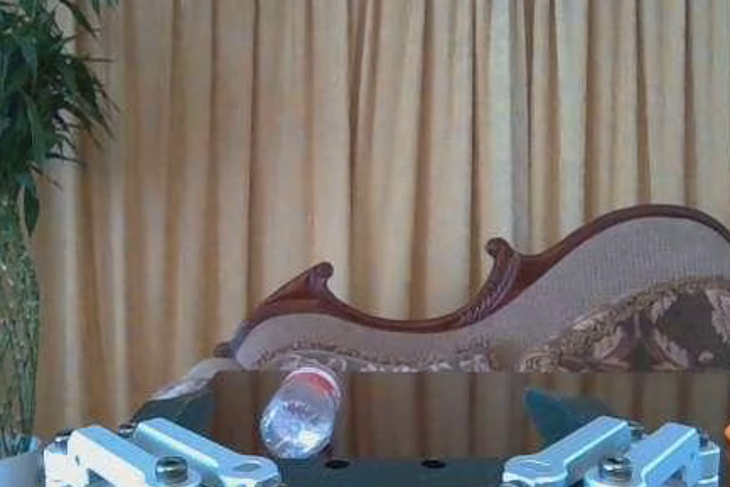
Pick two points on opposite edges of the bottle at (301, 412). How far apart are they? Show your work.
Real size ≈ 6.1 cm
Edges: (272, 398), (332, 428)
Size in the image = √((332 - 272)² + (428 - 398)²) = 67 px
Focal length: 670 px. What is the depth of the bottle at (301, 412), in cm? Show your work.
Distance from the camera = focal length · real size / size in the image = 670 · 6.1 / 67 = 61.0 cm
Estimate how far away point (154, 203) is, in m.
2.645
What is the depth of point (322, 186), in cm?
263.1
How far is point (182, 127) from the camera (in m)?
2.634
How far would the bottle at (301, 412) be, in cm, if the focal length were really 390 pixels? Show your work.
Distance from the camera = focal length · real size / size in the image = 390 · 6.1 / 67 = 35.5 cm
